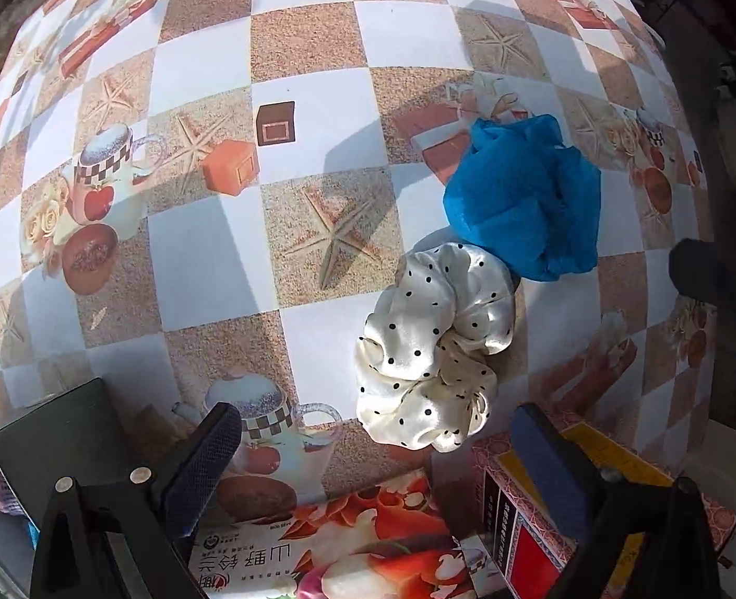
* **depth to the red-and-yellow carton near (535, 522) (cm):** 10
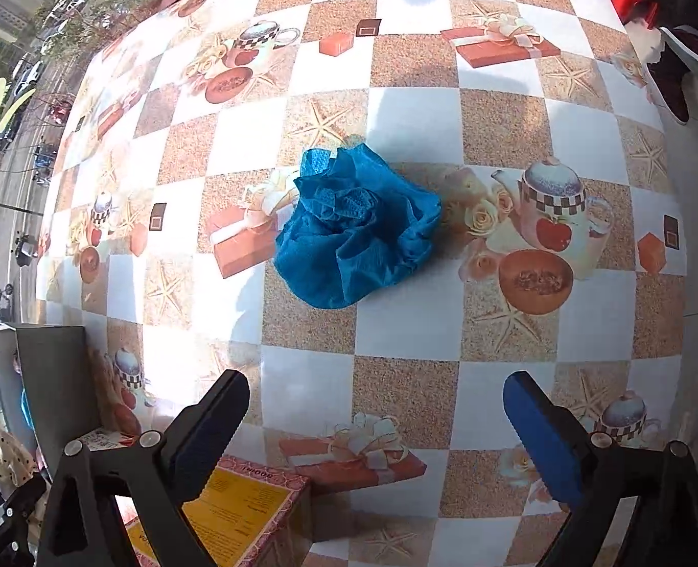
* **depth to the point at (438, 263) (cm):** 19
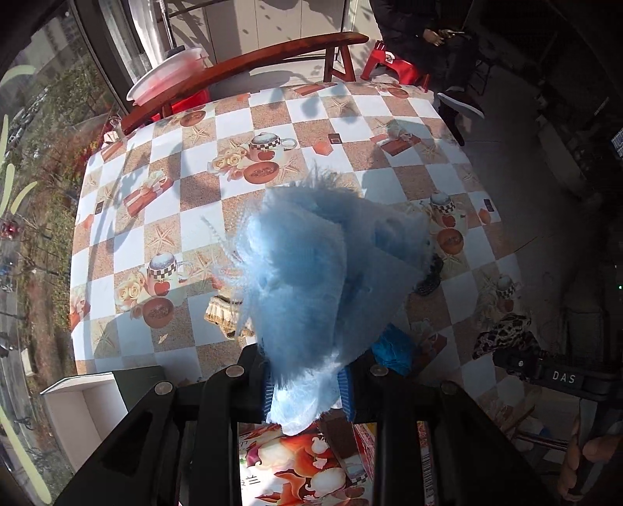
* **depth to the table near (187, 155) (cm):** 34
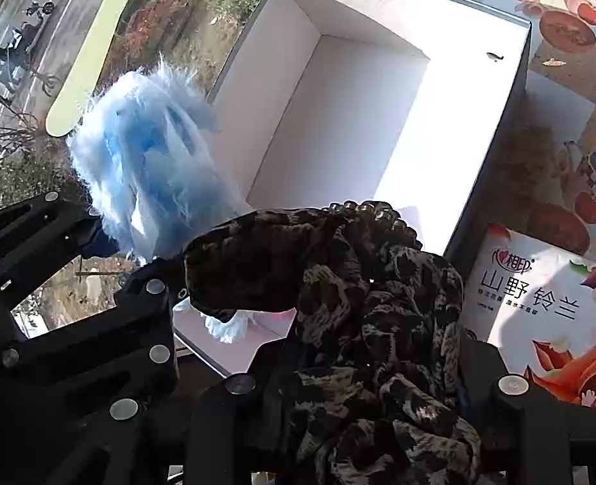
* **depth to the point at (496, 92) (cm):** 27
